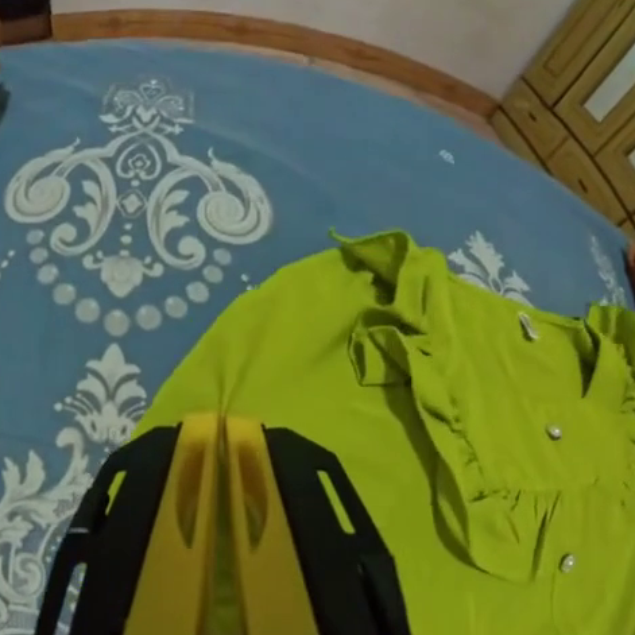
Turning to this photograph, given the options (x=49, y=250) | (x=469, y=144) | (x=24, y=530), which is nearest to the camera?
(x=24, y=530)

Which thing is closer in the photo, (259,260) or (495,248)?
(259,260)

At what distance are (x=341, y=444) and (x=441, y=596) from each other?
170 millimetres

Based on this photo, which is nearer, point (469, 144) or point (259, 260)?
point (259, 260)

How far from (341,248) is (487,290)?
0.707ft

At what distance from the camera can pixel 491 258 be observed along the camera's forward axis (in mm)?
533

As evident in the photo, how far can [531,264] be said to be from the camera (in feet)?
1.903

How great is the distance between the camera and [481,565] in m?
0.306

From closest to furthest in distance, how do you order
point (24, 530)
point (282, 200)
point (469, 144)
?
1. point (24, 530)
2. point (282, 200)
3. point (469, 144)

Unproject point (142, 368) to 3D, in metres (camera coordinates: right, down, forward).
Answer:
(-0.141, 0.037, 0.283)

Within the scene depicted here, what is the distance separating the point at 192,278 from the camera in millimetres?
341

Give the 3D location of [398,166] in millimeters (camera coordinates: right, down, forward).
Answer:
(121, -218, 545)

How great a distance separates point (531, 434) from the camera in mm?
414

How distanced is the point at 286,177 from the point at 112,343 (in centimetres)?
28.1

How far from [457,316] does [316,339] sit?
0.634ft

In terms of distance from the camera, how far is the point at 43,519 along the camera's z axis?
19.6 centimetres

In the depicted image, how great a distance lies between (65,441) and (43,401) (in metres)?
0.039

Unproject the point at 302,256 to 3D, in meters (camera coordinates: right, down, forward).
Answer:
(-0.014, -0.062, 0.396)

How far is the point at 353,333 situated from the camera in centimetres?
35.0

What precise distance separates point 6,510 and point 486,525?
0.429m

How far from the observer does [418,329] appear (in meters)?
0.368

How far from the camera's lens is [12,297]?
0.269 m

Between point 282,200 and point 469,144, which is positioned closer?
point 282,200
